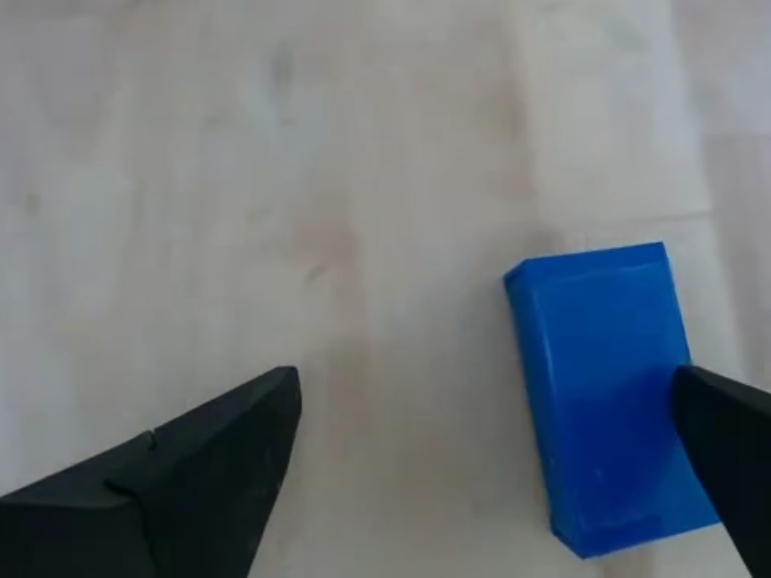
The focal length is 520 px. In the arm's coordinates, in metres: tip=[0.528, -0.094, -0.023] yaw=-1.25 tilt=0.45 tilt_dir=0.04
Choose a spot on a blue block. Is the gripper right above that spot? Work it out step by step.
Blue block: pixel (607, 386)
Going straight down, the gripper lands at: (470, 379)
Offset right in the image ≈ 0.026 m
Offset up in the image ≈ 0.000 m
Image right, in the arm's axes = (cos(yaw), sin(yaw)) = (cos(-1.25), sin(-1.25)) = (0.315, -0.949)
Image up, in the arm's axes = (-sin(yaw), cos(yaw)) = (0.949, 0.315)
Move = offset right × image right + offset up × image up = 0.026 × (0.315, -0.949) + 0.000 × (0.949, 0.315) = (0.008, -0.025) m
Goal = tip + move = (0.528, -0.094) + (0.008, -0.025) = (0.536, -0.119) m
Length of the move = √(0.008² + (-0.025)²) = 0.026 m
Lined up (within 0.02 m)? 0.026 ≥ 0.02, so no
